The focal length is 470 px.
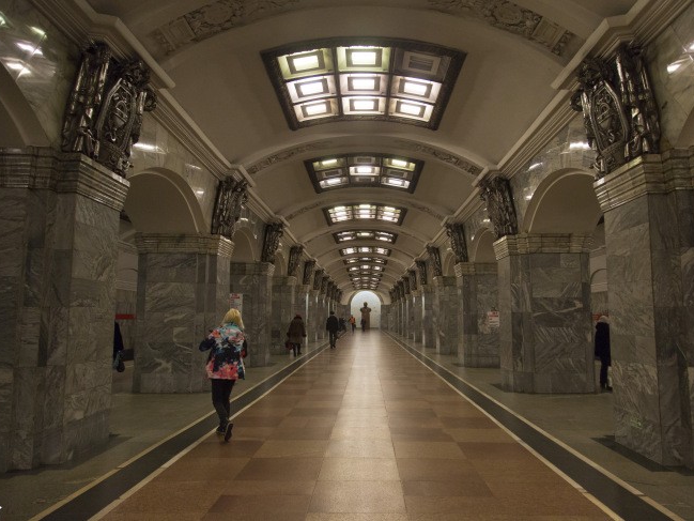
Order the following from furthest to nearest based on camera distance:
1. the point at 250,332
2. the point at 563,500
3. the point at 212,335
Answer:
the point at 250,332, the point at 212,335, the point at 563,500

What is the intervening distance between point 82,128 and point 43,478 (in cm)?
325

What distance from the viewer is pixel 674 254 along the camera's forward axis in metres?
4.51

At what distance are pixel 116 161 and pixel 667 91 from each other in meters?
5.78

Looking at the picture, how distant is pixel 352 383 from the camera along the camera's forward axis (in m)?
9.61

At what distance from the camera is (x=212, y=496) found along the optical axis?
362 centimetres

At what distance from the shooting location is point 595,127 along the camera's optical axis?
17.3ft

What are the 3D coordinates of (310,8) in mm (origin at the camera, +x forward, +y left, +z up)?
(6041, 463, 3242)

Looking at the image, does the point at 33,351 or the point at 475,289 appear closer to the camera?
the point at 33,351

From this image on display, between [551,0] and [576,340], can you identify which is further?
[576,340]

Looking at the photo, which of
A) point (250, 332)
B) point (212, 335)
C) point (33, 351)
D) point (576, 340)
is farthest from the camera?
point (250, 332)

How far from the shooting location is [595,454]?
4689 mm

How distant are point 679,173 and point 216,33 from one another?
5.58m

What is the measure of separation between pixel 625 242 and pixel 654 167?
32.7 inches

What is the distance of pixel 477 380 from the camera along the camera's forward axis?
10173mm

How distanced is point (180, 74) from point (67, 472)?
5.18 metres

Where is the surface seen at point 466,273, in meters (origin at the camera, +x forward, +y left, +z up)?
(13.28, -3.43, -0.37)

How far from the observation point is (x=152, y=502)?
3544mm

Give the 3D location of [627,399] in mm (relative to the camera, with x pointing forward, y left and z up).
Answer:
(4943, -3010, -1492)

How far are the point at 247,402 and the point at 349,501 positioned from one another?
14.2 feet

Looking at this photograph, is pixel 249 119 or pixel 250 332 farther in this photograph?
pixel 250 332

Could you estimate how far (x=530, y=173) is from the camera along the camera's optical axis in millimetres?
8144

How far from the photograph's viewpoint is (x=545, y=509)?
333 centimetres
